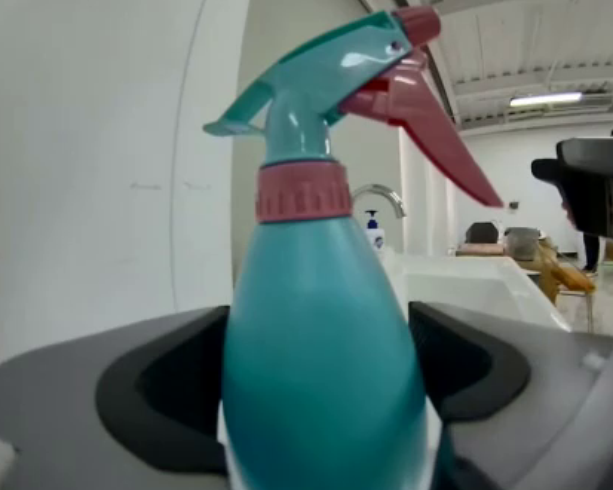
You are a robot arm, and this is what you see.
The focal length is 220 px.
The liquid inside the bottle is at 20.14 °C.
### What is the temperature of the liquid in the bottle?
The liquid is at 20.14 °C.

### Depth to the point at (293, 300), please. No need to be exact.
Around 3 inches.

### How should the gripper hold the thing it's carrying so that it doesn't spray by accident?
By its body, clear of the trigger.

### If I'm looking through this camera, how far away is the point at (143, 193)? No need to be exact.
About 10 inches.

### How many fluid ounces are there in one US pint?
16 fluid ounces

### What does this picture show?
A teal and pink spray bottle is held between the dark jaws of a gripper, with a white sink and a bright room behind it.

